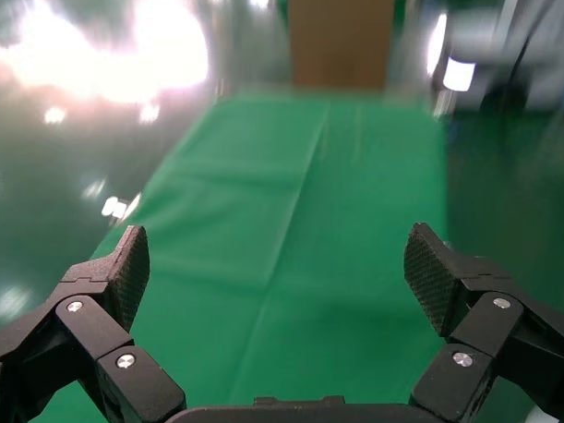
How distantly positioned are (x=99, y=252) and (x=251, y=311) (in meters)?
0.280

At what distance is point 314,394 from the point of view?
494 mm

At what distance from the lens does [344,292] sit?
0.593 m

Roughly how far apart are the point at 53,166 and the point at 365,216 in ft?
2.390

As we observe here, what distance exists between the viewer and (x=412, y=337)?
544 millimetres

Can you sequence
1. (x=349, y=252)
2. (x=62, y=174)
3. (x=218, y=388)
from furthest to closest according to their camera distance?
1. (x=62, y=174)
2. (x=349, y=252)
3. (x=218, y=388)

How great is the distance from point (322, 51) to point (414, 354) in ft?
4.265

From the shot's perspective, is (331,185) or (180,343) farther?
(331,185)

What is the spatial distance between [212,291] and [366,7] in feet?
4.084

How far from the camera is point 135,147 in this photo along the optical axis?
1000 mm

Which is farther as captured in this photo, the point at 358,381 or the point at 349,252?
the point at 349,252

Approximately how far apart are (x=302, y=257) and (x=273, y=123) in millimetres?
352

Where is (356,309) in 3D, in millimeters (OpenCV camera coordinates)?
(104, 138, 572)

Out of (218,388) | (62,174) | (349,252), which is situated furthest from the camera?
(62,174)

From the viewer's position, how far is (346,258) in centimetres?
63.2

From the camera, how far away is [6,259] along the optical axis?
666 mm

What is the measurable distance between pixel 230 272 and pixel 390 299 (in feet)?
0.779

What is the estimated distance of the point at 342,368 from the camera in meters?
0.517

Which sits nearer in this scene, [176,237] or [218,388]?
[218,388]

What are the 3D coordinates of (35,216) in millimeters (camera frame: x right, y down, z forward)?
(-494, 10, 765)

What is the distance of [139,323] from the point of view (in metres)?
0.558

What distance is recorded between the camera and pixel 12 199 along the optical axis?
813 millimetres

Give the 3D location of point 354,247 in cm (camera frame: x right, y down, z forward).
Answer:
(11.2, 5.8, 64.4)
